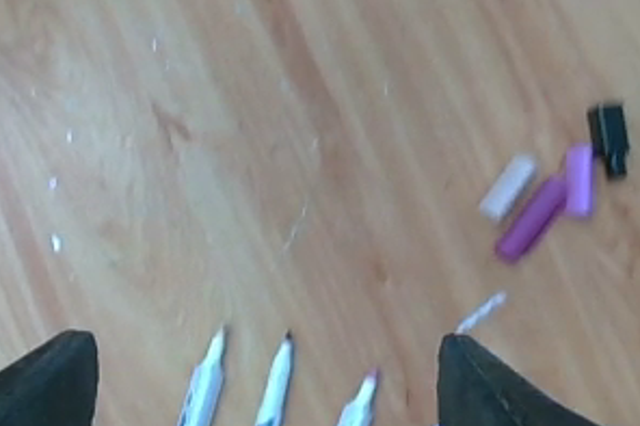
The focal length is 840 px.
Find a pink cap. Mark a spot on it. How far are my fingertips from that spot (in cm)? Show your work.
Where the fingertips would meet: at (264, 356), depth ≈ 14.9 cm
Pink cap: at (578, 158), depth ≈ 37.2 cm
Ahead = object depth - fingertip depth = 37.2 - 14.9 = 22.3 cm
Right of the fingertips ≈ 12.9 cm
Down from the fingertips ≈ -5.8 cm
Straight-line distance = sqrt(ahead^2 + right^2 + down^2) = sqrt(22.3^2 + 12.9^2 + (-5.8)^2) = 26.4 cm
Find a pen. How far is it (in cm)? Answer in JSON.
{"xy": [275, 392], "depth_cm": 35.7}
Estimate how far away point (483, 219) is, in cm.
37.6
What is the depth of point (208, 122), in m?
0.37
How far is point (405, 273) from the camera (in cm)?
37.1
